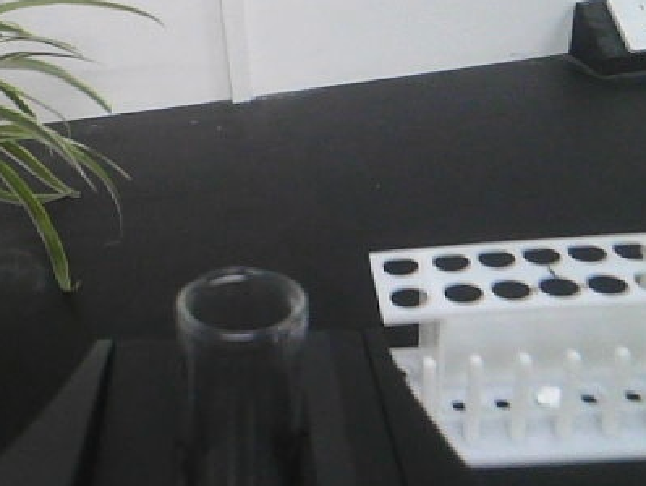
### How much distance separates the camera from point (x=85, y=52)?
Maybe 37.5 inches.

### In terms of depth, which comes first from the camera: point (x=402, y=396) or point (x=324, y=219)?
It looks like point (x=402, y=396) is nearer.

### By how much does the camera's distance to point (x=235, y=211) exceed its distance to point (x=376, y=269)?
The gap is 9.8 inches.

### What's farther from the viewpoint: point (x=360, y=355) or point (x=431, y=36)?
I'd go with point (x=431, y=36).

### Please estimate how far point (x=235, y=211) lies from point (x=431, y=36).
I get 16.1 inches.

